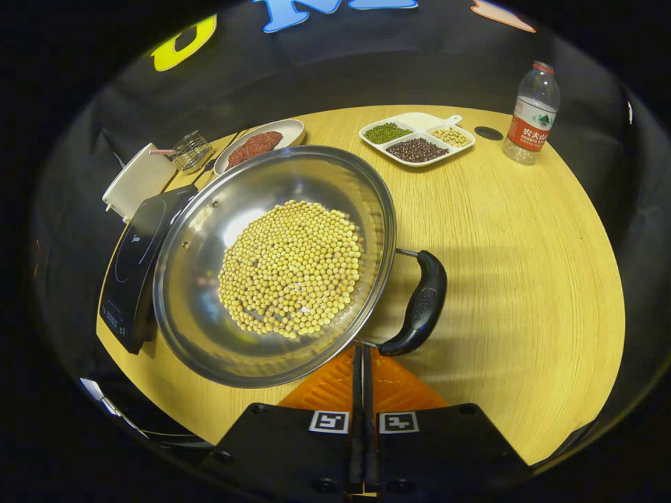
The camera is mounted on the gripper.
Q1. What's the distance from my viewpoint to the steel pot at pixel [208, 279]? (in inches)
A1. Roughly 9.6 in from the viewpoint.

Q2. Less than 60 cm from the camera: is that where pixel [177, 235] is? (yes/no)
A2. Yes.

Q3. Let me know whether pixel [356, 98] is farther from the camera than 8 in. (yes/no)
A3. Yes.

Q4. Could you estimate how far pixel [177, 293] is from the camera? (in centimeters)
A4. Roughly 21.7 cm from the viewpoint.

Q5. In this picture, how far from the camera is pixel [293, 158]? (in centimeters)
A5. Maybe 24.2 cm.

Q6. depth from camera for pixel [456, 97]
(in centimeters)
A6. 34.4 cm from the camera.

